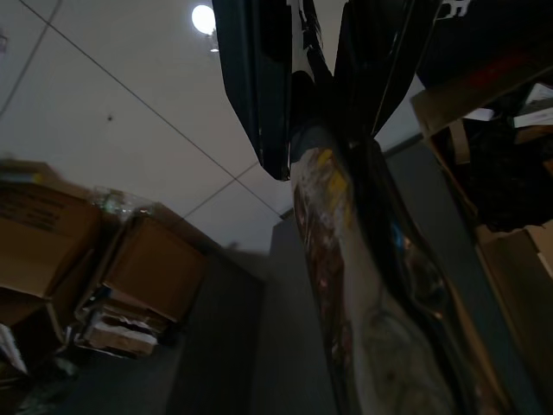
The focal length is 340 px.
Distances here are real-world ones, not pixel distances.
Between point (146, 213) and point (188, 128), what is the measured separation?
36.6cm

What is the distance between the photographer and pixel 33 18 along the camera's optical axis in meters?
0.752

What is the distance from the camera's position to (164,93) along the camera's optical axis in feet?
2.774

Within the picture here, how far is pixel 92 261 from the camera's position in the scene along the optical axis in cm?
108.8

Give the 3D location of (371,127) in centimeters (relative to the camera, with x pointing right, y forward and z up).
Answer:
(2.2, 7.9, 2.0)

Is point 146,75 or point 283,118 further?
point 146,75

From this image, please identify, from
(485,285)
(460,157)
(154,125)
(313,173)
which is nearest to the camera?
(313,173)

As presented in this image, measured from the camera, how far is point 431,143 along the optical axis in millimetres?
703

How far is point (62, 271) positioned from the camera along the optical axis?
3.196 feet

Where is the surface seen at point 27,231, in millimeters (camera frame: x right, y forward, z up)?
(-714, 978, -49)

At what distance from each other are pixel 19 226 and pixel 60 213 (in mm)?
112

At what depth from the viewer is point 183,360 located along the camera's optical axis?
962 millimetres

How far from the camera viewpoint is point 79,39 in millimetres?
775

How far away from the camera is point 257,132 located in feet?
0.251

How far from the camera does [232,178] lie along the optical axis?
1008mm

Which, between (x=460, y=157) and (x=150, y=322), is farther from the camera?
(x=150, y=322)

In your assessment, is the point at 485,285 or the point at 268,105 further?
the point at 485,285

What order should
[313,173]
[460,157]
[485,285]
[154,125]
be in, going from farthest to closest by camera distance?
[154,125] > [460,157] > [485,285] > [313,173]

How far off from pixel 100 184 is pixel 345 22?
1.141 m

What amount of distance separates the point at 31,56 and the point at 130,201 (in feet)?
1.509

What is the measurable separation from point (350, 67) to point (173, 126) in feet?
2.957

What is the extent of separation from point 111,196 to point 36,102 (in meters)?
0.322

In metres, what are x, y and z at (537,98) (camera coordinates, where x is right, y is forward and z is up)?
(0.481, 0.620, 0.213)
